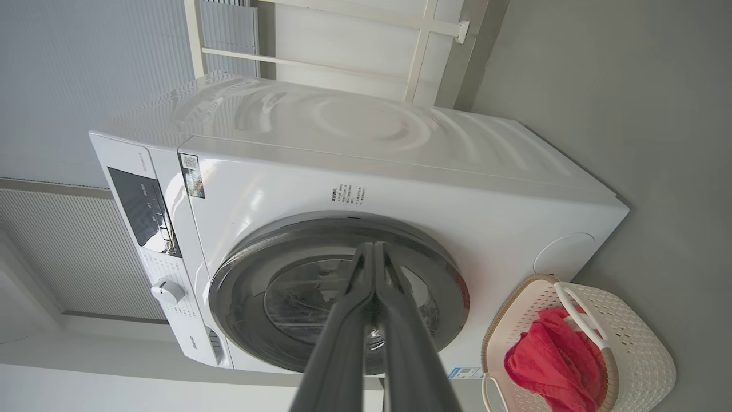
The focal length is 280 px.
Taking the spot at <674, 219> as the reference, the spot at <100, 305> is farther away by 140.5 cm.
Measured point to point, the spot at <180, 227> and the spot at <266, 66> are 91.2 cm apart.
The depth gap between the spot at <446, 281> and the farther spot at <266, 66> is 66.7 cm.
